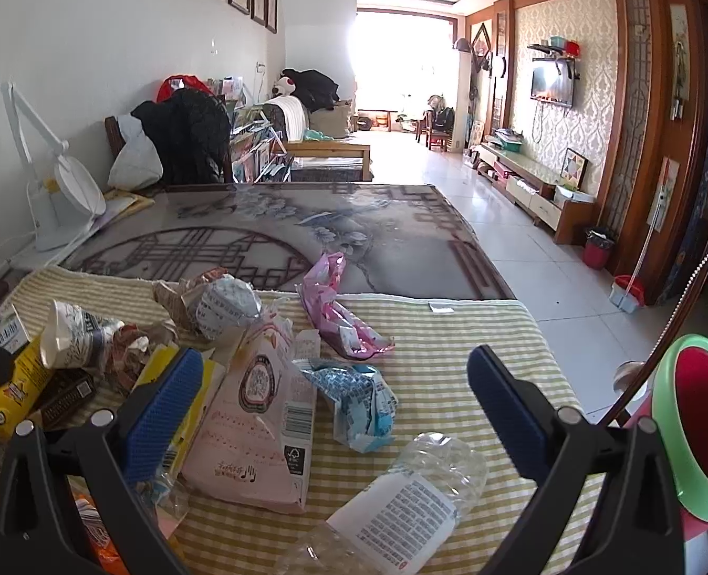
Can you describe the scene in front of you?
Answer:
I'm looking at a table partly covered with a checked cloth, with crumpled wrappers, flattened packaging and a clear plastic bottle lying on it. Beyond the table is a long, tiled living space with a wall-mounted television on the right. Bright daylight comes in at the far end.
If I'm looking through this camera, how far away is the pink foil wrapper at (337, 315) (cm)? Just the number.
Answer:
27.4
From this vantage point, how far off is the blue crumpled wrapper at (358, 399) (cm)? Just the number.
Answer:
20.2
How far into the scene is the long desk at (284, 241), counting from the camera (cm)? Just the number.
Answer:
45.4
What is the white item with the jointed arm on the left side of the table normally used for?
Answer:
It looks like a desk lamp, which is normally used to light up a work or reading area.
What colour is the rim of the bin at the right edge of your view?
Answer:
Light green
Find the distance between the spot at (411, 525) and the camera. (Unit: cm) Just the number.
Answer:
11.8
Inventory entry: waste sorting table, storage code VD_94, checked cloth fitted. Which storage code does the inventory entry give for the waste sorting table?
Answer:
The storage code given for the waste sorting table is VD_94.
